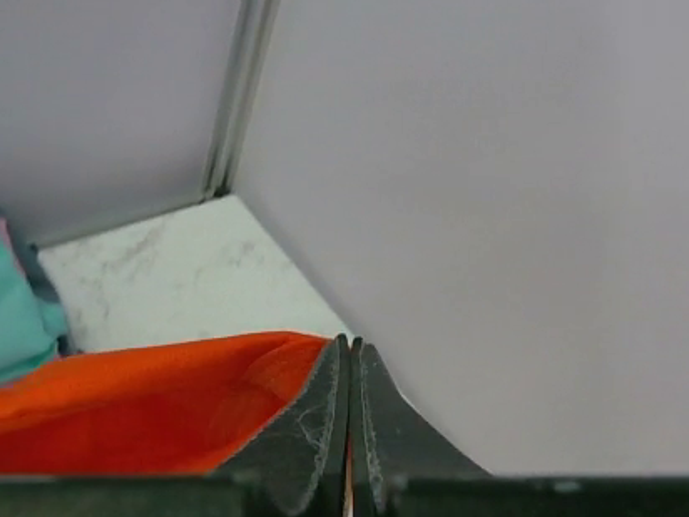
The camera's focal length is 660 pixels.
1. Need to know if point (664, 97) is further from the camera than point (0, 34).
Options: Yes | No
No
2. For the log: distance between point (602, 317) and point (637, 127)?
Options: 0.099 meters | 0.158 meters
0.158 meters
3. Is the separation between point (637, 127) and the camera under 0.3 meters?
Options: No | Yes
No
